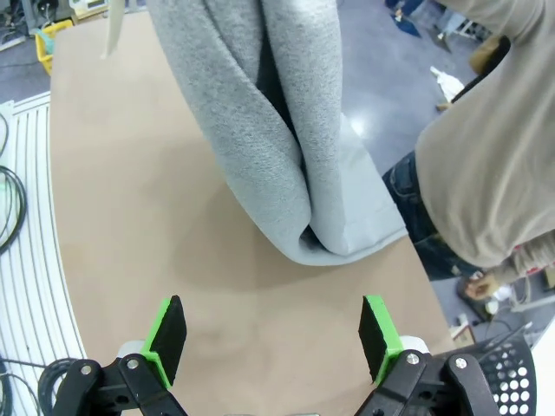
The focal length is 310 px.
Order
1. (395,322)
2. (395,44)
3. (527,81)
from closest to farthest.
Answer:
(527,81), (395,322), (395,44)

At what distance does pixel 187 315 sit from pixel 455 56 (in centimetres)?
365.2

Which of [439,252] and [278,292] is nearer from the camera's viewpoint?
[278,292]

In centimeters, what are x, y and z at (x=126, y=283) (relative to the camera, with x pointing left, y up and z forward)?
(21.7, -9.3, 41.4)

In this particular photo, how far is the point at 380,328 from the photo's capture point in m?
0.109

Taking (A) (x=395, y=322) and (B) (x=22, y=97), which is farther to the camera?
(B) (x=22, y=97)

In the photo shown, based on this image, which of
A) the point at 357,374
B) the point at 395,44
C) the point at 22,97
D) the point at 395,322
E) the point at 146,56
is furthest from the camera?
the point at 395,44

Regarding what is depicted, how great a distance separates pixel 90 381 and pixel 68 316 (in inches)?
21.38

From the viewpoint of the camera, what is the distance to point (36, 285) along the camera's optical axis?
481mm

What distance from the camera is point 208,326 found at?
1.396 feet

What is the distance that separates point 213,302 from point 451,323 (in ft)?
5.226

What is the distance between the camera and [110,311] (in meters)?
0.392

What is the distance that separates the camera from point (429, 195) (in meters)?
0.607

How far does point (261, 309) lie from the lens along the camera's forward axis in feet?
1.493

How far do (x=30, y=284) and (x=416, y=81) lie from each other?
272.0cm

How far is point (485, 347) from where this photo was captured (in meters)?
0.342

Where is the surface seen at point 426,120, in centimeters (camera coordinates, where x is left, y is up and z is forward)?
(-109.6, 72.3, 207.2)

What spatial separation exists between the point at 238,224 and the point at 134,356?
16.03 inches

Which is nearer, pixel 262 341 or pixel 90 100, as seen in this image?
pixel 262 341

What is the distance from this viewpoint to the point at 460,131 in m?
0.492

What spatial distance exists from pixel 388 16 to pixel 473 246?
3.074 m

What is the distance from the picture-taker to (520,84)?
0.336 m

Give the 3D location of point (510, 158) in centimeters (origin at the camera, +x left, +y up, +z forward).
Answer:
(-36.5, 9.5, 39.2)
